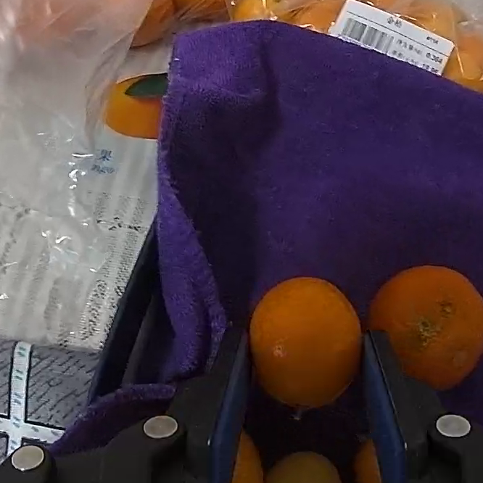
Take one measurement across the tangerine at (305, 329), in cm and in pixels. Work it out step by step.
Physical size: about 3.5 cm
Edge pixels: (305, 278), (305, 408)
Size in pixels = 408 - 278 = 130 px
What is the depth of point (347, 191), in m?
0.177
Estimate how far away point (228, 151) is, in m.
0.145
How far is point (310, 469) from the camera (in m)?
0.108
